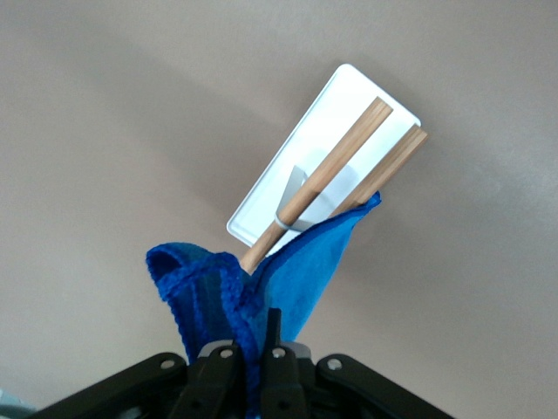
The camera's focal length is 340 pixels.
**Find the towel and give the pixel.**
(301, 266)

